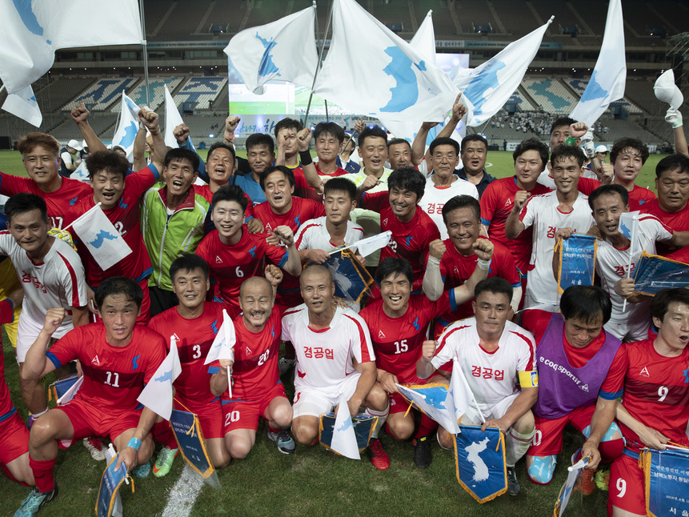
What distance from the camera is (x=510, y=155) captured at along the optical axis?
96.4ft

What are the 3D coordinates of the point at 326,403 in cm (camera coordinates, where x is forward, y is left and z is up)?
(362, 14, -111)

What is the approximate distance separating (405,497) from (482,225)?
2.44m

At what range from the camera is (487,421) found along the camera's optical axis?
11.1 feet

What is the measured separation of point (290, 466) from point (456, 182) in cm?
307

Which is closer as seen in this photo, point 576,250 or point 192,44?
point 576,250

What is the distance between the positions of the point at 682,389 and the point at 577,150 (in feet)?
6.92

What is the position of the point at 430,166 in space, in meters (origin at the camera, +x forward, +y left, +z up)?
(5.62, -1.01, 1.08)

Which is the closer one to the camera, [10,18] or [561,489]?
[561,489]

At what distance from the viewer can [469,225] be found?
12.2 feet

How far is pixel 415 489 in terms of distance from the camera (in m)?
3.18

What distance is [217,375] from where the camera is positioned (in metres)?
3.40

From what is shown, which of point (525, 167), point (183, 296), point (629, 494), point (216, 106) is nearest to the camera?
point (629, 494)

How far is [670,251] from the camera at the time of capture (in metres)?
4.02

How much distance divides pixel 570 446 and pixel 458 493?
3.61ft

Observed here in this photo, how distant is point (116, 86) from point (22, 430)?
49493 millimetres

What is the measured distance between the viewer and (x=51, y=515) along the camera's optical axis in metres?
2.91

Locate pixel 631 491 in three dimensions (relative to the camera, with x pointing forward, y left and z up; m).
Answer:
(2.91, -1.73, -1.41)

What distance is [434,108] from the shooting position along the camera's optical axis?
5049 millimetres

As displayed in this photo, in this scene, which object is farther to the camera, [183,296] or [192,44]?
[192,44]

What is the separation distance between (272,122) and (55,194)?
3157 centimetres

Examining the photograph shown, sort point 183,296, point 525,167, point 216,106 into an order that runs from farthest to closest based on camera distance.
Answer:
point 216,106
point 525,167
point 183,296

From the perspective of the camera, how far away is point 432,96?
5.19 m
